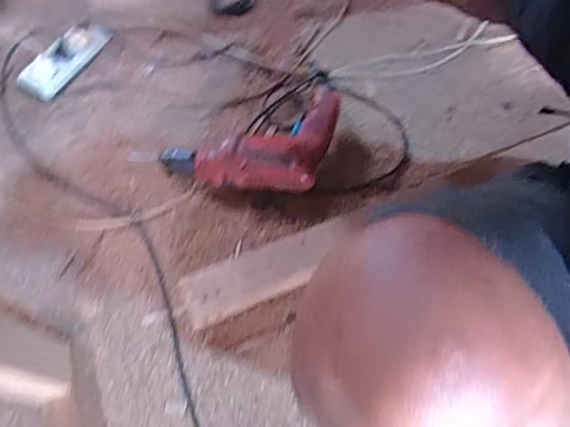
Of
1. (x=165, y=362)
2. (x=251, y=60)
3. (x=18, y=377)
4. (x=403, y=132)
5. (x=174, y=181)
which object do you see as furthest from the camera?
(x=251, y=60)

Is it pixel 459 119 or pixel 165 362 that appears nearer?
pixel 165 362

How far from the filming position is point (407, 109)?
0.92 meters

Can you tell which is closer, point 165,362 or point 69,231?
point 165,362

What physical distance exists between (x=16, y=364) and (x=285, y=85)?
64.1 cm

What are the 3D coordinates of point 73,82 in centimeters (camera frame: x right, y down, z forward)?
(-36.2, -22.5, 88.9)

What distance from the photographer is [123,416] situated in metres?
0.59

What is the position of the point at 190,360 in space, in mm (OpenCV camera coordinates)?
(-116, 180, 637)

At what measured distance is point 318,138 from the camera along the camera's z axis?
31.85 inches

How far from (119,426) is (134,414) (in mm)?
19

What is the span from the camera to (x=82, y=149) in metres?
0.84

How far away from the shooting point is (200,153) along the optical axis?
812 millimetres

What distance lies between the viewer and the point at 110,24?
1.00 m

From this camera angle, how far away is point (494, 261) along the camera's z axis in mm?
239

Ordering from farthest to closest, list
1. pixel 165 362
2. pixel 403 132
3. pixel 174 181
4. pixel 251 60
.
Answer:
pixel 251 60
pixel 403 132
pixel 174 181
pixel 165 362

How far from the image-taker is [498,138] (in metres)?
0.86

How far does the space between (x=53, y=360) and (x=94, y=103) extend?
492 millimetres

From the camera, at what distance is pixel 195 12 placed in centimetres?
102.7

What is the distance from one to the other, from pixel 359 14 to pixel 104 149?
57.1 centimetres

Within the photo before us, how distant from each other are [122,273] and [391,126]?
0.50 m

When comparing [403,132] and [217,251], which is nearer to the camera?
[217,251]

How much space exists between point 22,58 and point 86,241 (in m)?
0.35

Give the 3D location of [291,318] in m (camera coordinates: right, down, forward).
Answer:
(0.009, 0.136, 0.669)
